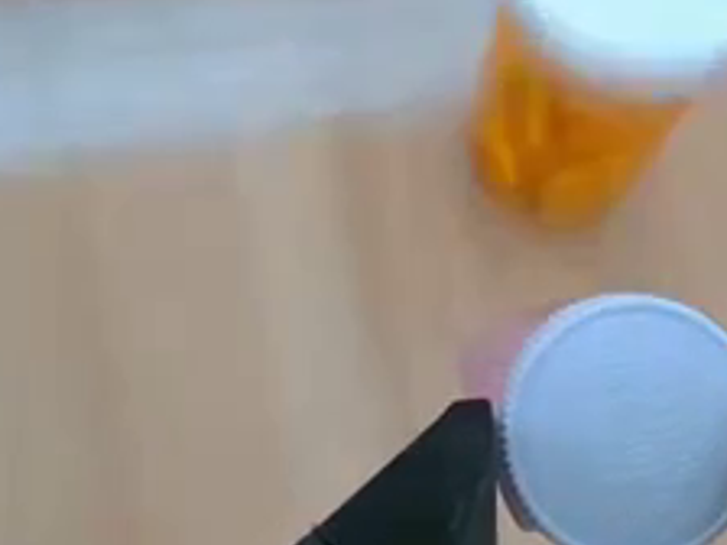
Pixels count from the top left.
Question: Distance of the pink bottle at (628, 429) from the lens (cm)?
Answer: Around 9.7 cm

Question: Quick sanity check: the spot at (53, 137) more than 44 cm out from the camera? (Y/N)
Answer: N

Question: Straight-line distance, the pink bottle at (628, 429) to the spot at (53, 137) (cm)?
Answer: Around 15.8 cm

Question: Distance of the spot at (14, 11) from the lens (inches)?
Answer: Around 9.1 in

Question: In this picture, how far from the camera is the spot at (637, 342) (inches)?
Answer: Around 3.8 in

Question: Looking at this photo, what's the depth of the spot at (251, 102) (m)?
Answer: Around 0.229 m

